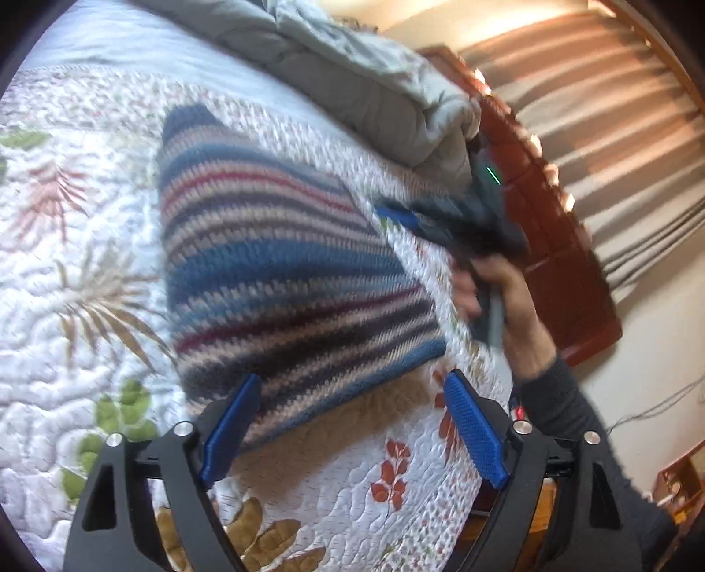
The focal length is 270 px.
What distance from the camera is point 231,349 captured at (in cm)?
11.5

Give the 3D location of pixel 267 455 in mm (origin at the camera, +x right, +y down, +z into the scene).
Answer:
(-57, 105, 154)

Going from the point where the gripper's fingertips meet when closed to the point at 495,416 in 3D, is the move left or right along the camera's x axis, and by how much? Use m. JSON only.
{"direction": "right", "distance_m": 0.053}

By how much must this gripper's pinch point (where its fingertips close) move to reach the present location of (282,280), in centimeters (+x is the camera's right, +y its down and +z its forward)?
(-3.7, -4.5, 1.2)

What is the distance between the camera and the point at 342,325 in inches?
7.06

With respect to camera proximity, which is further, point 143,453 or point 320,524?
point 320,524

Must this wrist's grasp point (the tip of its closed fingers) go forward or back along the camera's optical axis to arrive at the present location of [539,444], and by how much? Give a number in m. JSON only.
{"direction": "back", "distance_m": 0.067}

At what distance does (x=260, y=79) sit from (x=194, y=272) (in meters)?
0.53

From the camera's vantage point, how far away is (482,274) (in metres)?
0.27

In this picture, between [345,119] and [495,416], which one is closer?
[495,416]

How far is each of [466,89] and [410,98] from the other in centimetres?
78.1

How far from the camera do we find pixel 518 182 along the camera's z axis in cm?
90.4

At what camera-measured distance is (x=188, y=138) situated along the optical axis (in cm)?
14.3

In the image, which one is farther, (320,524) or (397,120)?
(397,120)

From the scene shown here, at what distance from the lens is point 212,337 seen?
4.40 inches

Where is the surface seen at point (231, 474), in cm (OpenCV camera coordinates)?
(-7.5, 10.9, 13.0)

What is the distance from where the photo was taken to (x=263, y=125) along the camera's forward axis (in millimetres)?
327

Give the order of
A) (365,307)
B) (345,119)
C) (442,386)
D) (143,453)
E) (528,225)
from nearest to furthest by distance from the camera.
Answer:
(143,453) → (365,307) → (442,386) → (345,119) → (528,225)

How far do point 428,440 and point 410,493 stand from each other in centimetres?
7.9

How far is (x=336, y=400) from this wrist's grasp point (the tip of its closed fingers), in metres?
0.04

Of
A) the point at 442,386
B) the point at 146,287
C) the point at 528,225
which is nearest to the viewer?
the point at 146,287

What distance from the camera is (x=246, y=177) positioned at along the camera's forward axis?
15.0cm

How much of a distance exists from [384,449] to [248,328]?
198 mm

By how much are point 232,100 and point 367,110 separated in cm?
38.0

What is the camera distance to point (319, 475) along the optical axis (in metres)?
0.17

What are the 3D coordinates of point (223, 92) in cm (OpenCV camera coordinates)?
(-20.2, -32.4, 29.3)

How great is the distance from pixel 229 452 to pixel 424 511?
309mm
